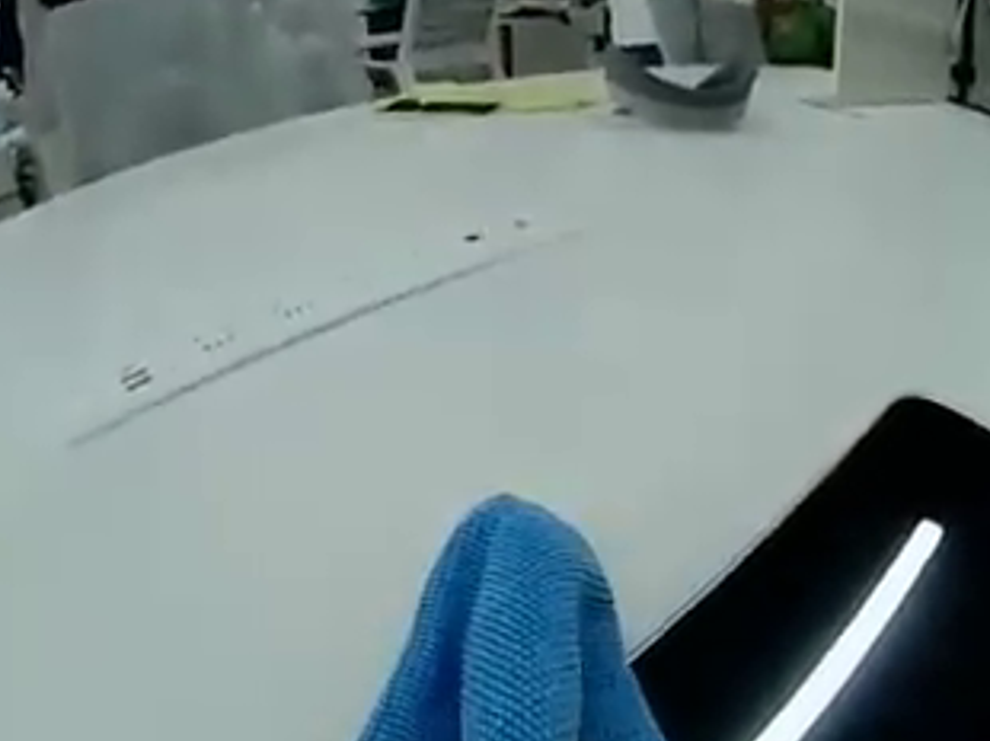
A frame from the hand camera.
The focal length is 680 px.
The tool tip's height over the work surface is 1.9 centimetres.
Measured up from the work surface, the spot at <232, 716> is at 0.0 centimetres.
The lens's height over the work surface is 13.8 centimetres.
